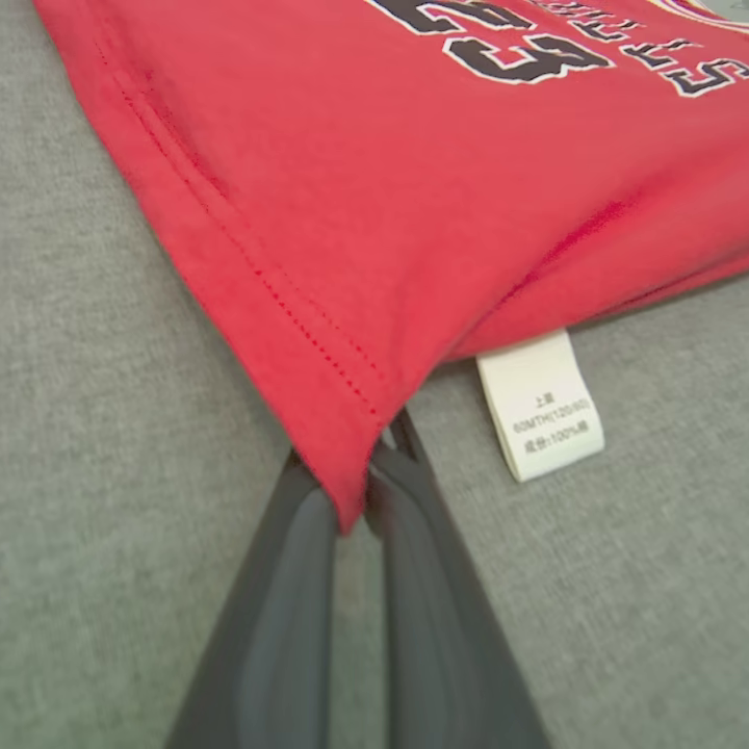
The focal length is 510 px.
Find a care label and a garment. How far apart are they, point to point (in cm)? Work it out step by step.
Care label: at (539, 405), depth ≈ 11.4 cm
Garment: at (406, 155), depth ≈ 14.3 cm
Difference in the image plane ≈ 7.3 cm
Depth difference = 14.3 − 11.4 = 2.9 cm
Distance = √(difference in the image plane² + depth difference²) = √(7.3² + 2.9²) = 7.9 cm
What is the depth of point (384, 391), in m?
0.093
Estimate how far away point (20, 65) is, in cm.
15.5
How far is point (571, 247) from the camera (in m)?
0.130
